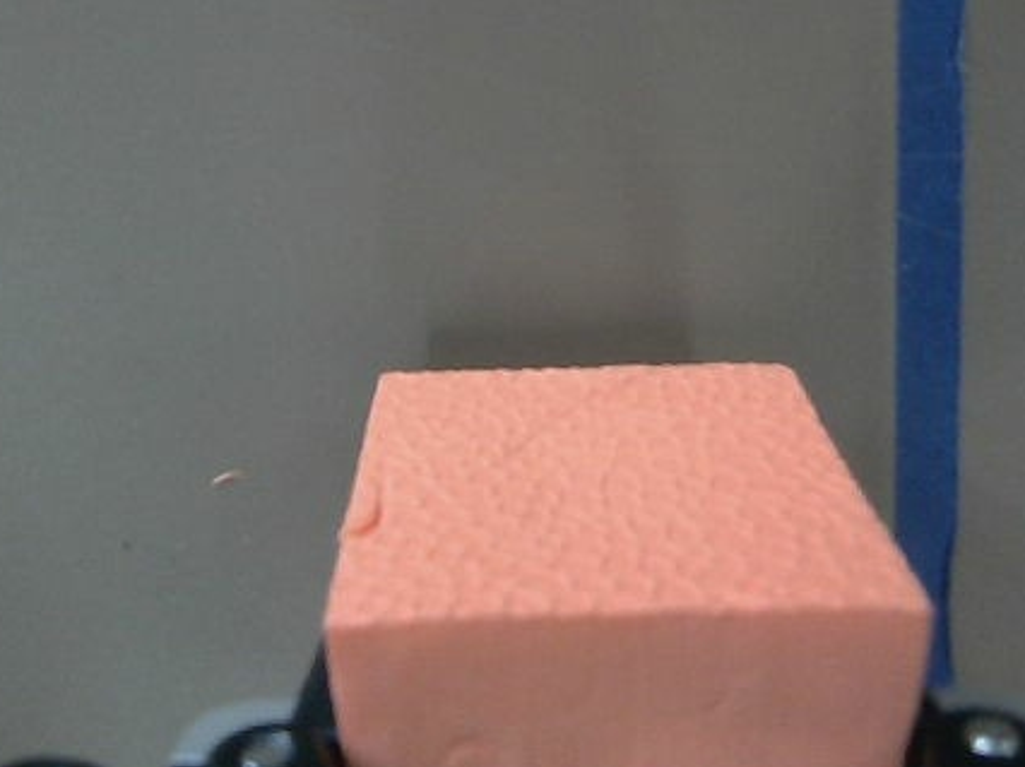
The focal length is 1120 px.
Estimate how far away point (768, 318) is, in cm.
17.3
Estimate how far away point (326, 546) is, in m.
0.18
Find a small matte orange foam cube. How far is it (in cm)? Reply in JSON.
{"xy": [624, 585], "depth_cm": 10.5}
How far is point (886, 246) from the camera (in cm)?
17.0
